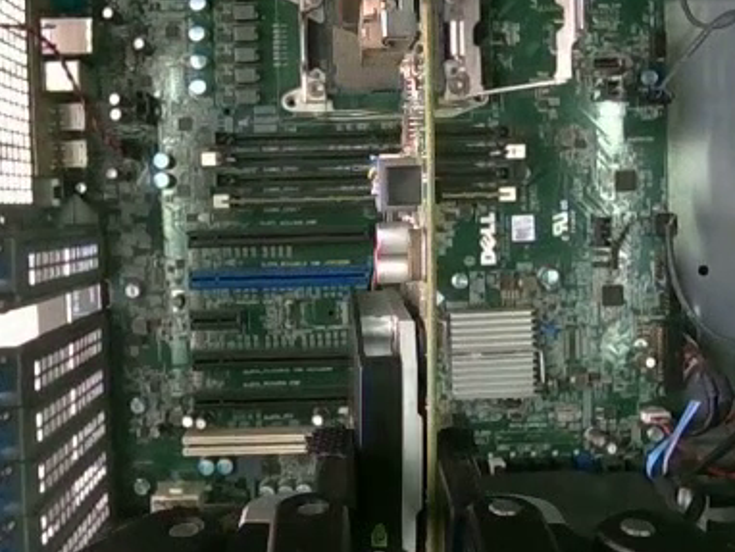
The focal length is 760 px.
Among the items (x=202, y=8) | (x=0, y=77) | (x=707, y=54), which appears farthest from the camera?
(x=707, y=54)

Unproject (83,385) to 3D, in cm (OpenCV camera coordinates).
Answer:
(-12.9, 5.0, 34.7)

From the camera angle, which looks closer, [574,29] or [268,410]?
[574,29]

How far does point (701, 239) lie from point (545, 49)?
132 mm

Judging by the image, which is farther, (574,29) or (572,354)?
(572,354)

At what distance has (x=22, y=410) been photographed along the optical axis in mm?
279

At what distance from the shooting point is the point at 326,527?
105 mm

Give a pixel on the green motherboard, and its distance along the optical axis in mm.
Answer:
(553, 235), 387 mm

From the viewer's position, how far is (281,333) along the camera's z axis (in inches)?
15.24

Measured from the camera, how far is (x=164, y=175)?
0.370m

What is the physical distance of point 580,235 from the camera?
0.388m

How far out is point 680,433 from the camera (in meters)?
0.303

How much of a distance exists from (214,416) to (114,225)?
10.9cm

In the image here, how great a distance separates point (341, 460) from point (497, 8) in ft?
0.990

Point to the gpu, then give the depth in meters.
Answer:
(408, 329), 0.142 meters

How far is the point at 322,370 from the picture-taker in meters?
0.388

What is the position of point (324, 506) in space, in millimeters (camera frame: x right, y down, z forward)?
(-6, 34, 113)

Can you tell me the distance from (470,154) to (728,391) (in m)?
0.181

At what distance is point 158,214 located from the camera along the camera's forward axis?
0.380 metres
